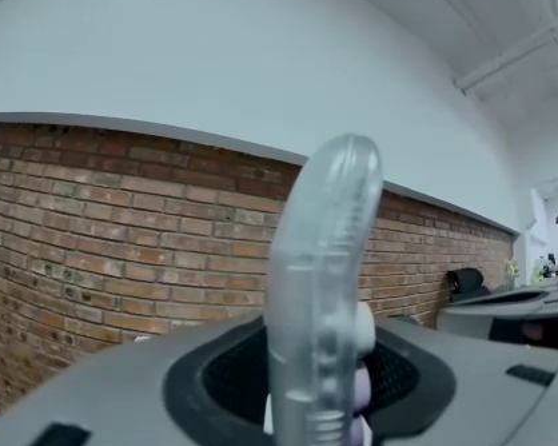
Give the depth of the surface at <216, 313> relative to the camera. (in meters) 0.657 meters
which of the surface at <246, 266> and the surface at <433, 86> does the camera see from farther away The surface at <433, 86>
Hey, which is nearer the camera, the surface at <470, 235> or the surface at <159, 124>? The surface at <159, 124>
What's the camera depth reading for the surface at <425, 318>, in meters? 0.945 meters
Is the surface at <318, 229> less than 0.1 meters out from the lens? Yes
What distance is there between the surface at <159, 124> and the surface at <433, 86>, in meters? 1.787 meters
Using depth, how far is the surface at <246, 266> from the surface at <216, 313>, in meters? 0.191 meters
